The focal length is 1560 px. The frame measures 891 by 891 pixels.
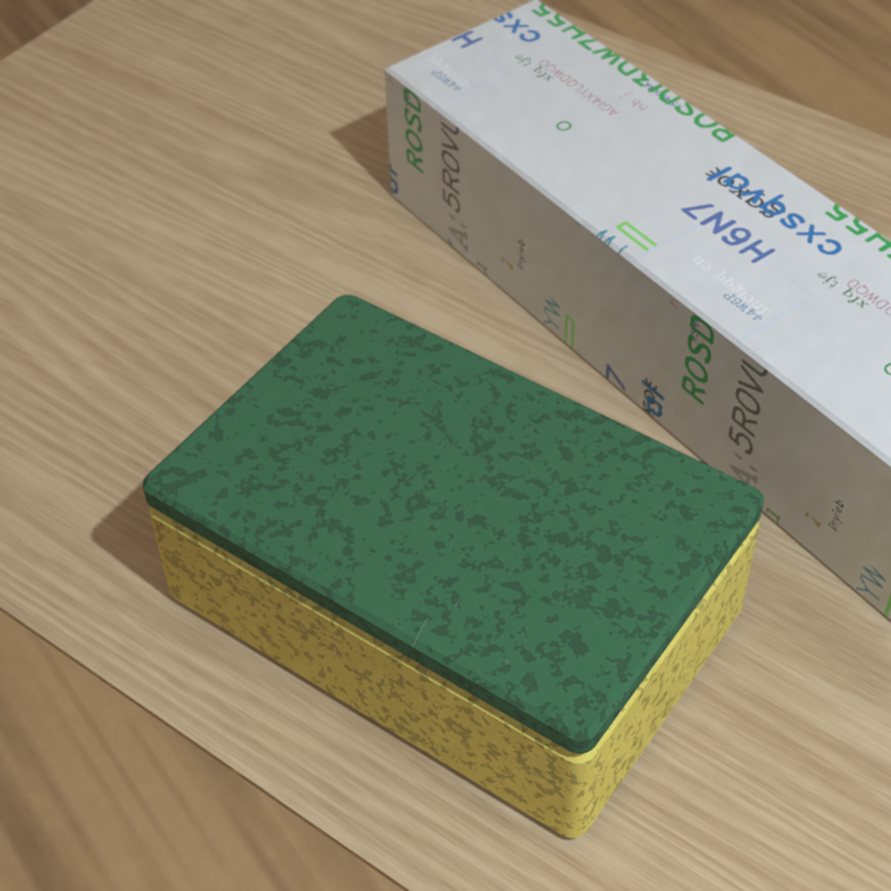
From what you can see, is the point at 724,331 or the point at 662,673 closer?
the point at 662,673

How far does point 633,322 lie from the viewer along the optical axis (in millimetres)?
322

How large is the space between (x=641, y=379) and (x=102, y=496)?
0.12 m

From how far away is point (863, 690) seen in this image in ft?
0.95

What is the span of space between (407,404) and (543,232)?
6.4 cm

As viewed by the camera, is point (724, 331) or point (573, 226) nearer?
point (724, 331)

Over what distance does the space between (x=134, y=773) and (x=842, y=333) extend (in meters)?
0.15

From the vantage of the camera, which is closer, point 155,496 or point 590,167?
point 155,496

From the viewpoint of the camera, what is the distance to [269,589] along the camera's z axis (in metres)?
0.28

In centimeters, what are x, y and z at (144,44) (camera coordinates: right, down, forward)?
(-8.3, -11.0, 43.1)

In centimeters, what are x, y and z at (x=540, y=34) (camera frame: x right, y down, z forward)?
(2.2, -9.6, 36.4)

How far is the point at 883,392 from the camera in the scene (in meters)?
0.29

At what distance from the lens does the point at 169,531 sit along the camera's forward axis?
284 mm

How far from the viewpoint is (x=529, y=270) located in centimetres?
34.7

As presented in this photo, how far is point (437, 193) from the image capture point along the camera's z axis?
36.5 cm

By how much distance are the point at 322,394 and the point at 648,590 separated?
0.07m

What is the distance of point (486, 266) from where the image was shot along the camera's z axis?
363 mm
